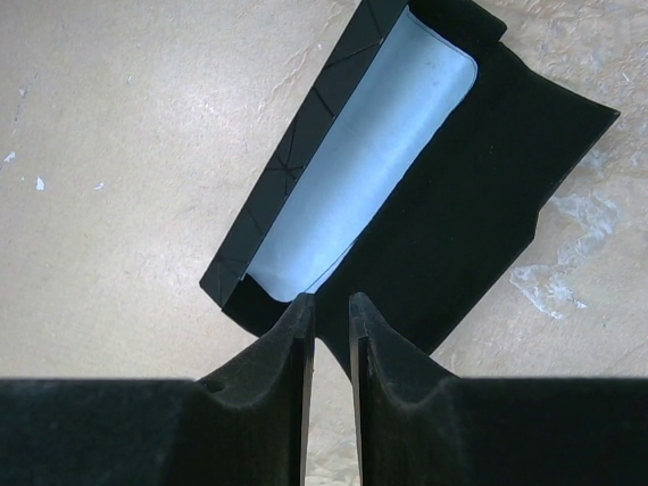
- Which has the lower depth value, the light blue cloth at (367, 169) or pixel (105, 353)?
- the light blue cloth at (367, 169)
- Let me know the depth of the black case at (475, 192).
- I'd estimate 19.3 centimetres.
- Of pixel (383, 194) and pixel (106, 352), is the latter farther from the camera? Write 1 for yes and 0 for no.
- 1
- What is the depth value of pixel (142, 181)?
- It's about 23.6 centimetres away.
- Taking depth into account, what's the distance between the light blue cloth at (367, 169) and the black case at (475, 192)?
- 5.0 centimetres or so.
